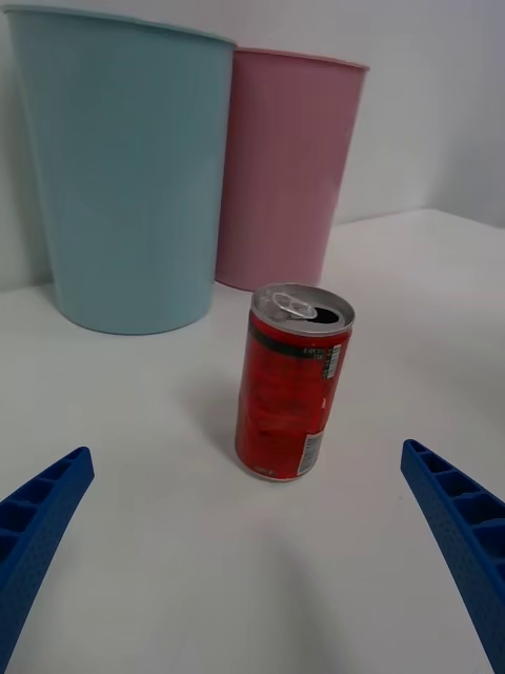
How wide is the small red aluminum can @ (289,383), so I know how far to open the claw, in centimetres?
~4.9 cm
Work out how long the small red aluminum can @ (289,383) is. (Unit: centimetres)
~11.1 cm
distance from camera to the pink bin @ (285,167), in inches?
~15.2 in
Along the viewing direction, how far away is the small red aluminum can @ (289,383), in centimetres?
~20.0 cm
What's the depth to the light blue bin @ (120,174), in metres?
~0.289 m
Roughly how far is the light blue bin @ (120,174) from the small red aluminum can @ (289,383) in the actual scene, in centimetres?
~19.7 cm
